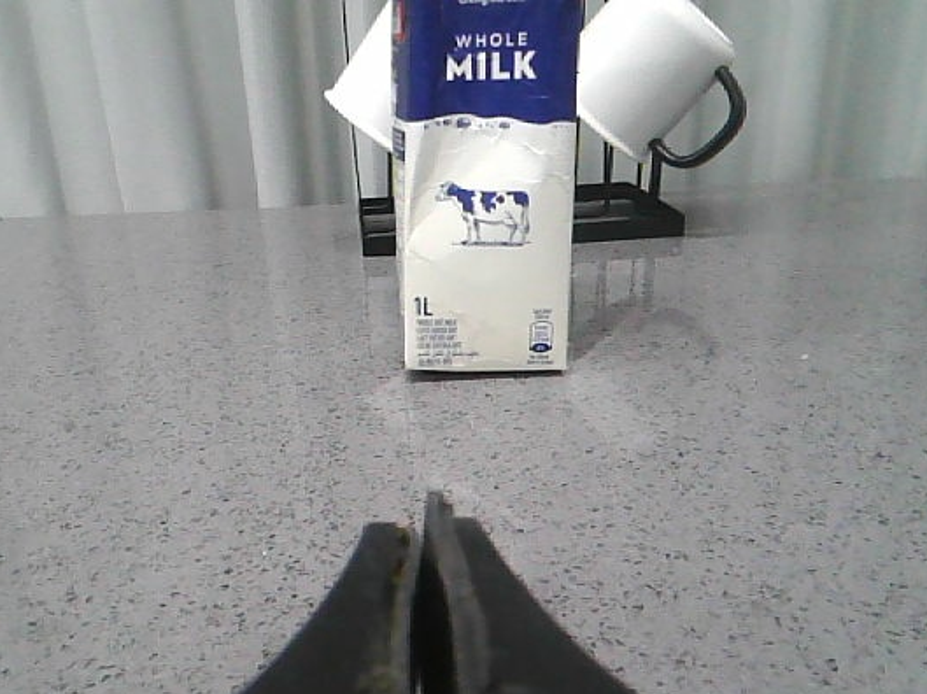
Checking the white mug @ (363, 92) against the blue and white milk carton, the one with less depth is the blue and white milk carton.
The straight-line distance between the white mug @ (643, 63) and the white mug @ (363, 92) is 17 cm.
